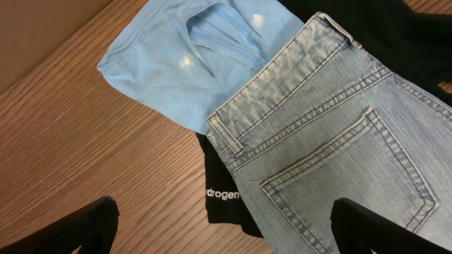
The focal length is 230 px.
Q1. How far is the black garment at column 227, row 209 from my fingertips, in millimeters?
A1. About 175 millimetres.

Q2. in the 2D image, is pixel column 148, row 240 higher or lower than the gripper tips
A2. Lower.

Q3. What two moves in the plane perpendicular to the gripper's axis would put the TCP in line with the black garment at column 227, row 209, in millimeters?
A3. Right by 3 millimetres and down by 122 millimetres.

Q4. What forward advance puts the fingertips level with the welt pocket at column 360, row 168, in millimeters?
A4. About 111 millimetres.

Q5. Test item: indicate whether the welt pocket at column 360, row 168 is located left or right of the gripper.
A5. Right.

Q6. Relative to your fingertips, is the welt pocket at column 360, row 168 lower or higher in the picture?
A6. Higher.

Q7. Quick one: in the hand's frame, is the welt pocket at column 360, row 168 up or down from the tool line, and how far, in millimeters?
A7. Down by 57 millimetres.

